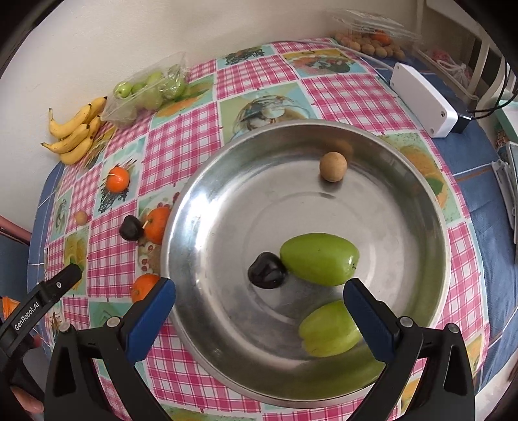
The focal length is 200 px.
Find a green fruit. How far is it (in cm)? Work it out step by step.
Pixel: (319, 257)
Endpoints: (312, 282), (325, 233)
Span in pixels = √((325 − 312)² + (282 − 233)²) = 51 px
Actual span ≈ 3.4 cm
Distance = focal length × actual span ÷ span in pixels = 200 × 3.4 ÷ 51 = 13.3 cm
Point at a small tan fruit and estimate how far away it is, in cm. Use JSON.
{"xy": [333, 164], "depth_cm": 15.3}
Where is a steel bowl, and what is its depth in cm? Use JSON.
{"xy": [259, 193], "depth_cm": 18.2}
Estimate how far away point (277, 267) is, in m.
0.140
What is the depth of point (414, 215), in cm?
13.0
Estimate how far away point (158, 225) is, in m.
0.166
